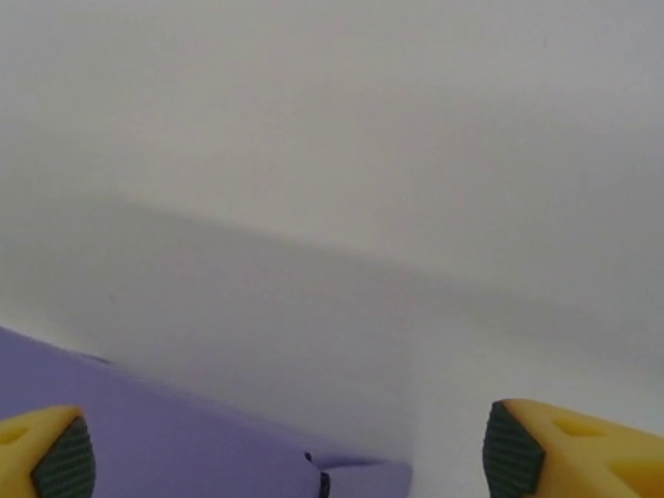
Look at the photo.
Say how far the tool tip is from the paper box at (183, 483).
2.3 in
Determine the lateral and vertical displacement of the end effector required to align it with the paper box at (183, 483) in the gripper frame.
left: 1.0 in, then down: 1.8 in
